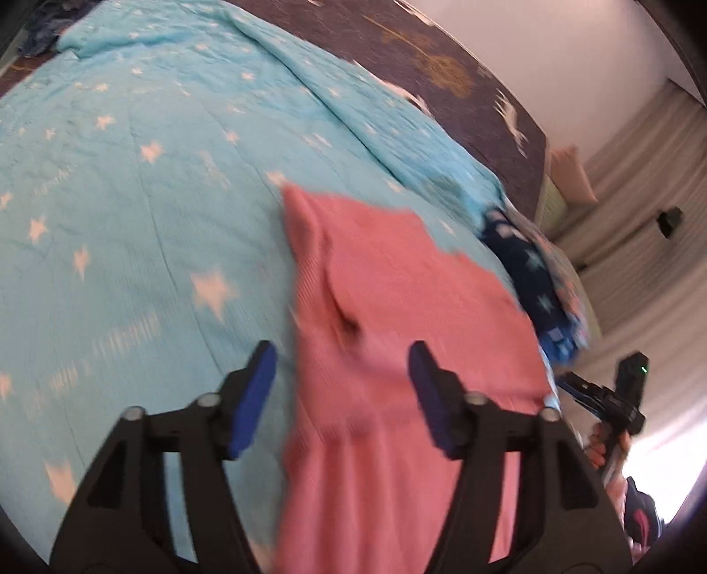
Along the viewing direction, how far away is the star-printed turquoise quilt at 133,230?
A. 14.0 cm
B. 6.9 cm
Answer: A
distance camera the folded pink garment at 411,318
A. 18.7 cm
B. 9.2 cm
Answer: A
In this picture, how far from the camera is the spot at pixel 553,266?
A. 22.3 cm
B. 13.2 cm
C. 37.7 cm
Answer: C
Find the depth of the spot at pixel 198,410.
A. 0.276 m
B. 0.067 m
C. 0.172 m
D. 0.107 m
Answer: B
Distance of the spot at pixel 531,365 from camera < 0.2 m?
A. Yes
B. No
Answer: B
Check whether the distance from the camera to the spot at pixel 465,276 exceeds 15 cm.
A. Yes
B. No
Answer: A
